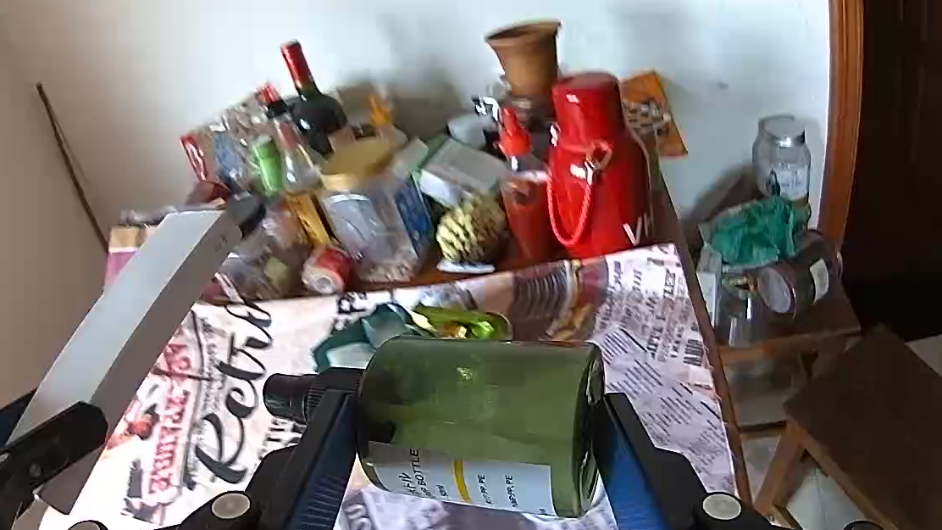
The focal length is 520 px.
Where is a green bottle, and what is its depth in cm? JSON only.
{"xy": [458, 421], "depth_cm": 10.0}
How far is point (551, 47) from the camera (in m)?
0.513
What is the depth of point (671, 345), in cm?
44.3
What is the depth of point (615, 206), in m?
0.470
